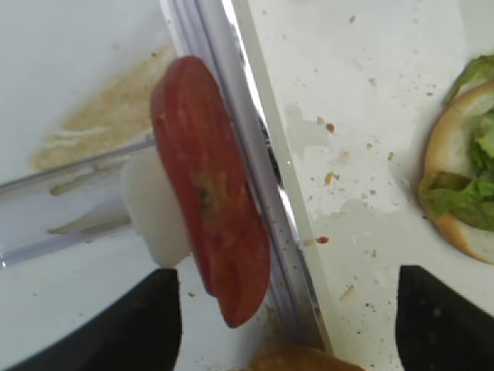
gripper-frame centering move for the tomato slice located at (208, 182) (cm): left: 2.5, up: 2.4
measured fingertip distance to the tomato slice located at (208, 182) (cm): 4.4
